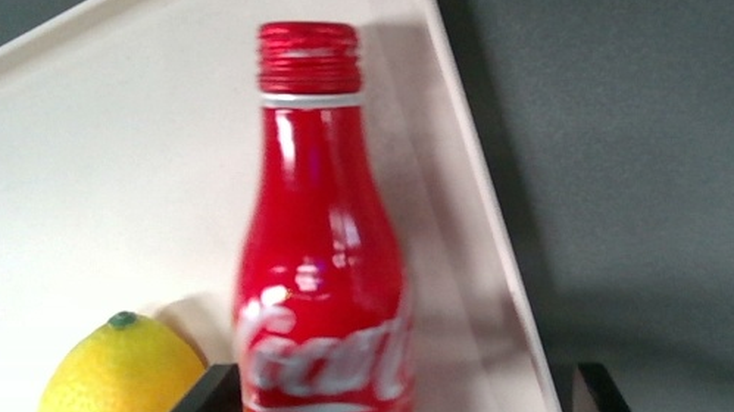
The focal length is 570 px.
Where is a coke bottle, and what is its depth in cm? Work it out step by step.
Location: (321, 312)
Endpoints: (239, 280), (402, 275)
Span in the image = sqrt((402 - 239)^2 + (280 - 275)^2) = 163 px
Actual span: about 4.4 cm
Depth = focal length * actual span / span in the image = 570 * 4.4 / 163 = 15.4 cm
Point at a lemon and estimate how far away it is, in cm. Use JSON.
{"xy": [131, 370], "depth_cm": 19.3}
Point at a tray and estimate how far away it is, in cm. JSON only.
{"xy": [112, 124], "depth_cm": 21.8}
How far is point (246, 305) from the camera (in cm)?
15.0
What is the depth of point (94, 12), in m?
0.208
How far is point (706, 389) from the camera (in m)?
0.168
